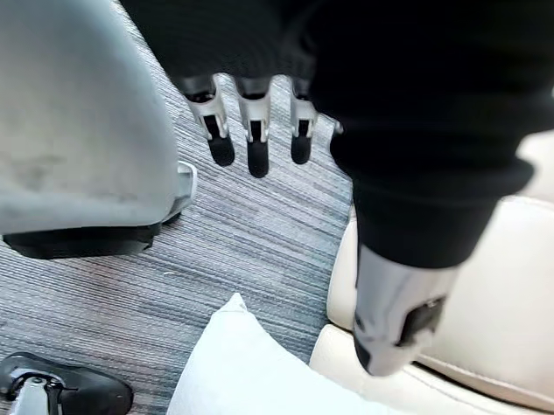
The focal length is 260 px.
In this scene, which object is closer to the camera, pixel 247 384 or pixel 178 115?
pixel 247 384

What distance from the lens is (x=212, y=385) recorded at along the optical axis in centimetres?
31.1

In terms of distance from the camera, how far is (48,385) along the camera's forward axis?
356 millimetres

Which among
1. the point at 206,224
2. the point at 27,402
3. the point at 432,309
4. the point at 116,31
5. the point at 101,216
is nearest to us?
the point at 432,309

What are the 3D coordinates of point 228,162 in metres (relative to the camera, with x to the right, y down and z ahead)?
(-0.034, -0.032, 0.190)

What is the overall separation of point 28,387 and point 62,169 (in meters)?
0.38

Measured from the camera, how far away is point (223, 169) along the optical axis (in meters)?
0.53

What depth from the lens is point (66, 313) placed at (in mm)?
402

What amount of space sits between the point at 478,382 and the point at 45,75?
1.292 feet

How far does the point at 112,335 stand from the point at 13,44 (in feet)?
1.45

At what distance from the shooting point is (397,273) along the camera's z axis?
2.53 inches

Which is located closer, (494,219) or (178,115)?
(494,219)

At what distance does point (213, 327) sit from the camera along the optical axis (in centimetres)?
42.5

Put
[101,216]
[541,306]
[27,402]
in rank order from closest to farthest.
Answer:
[101,216] → [541,306] → [27,402]

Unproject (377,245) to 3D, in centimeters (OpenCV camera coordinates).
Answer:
(2.5, 0.9, 6.5)

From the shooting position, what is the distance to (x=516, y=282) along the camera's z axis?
0.25 metres

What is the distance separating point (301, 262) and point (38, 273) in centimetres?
43.6

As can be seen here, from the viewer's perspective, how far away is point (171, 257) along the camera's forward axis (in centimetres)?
46.7

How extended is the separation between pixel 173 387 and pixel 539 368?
488 millimetres

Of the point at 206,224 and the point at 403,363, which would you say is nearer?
the point at 403,363

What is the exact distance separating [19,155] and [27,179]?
13 millimetres

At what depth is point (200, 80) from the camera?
11.1 cm

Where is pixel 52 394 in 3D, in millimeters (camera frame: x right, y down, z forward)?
(-295, 246, 344)
